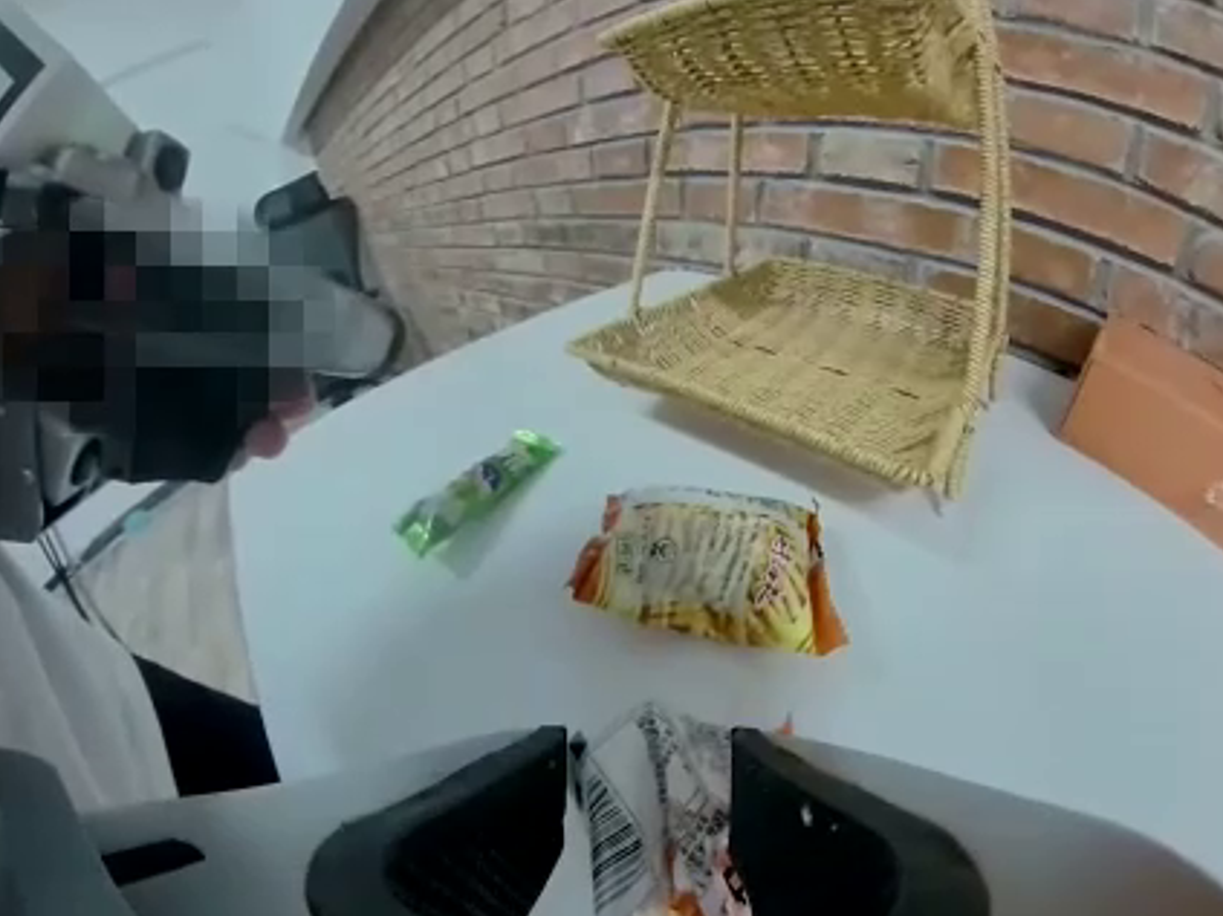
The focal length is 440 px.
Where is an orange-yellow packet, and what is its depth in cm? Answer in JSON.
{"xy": [709, 564], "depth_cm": 15.4}
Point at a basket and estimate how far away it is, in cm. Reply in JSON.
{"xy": [868, 368], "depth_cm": 28.1}
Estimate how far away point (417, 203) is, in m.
1.018
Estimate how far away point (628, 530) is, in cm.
15.3
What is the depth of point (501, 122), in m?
0.629
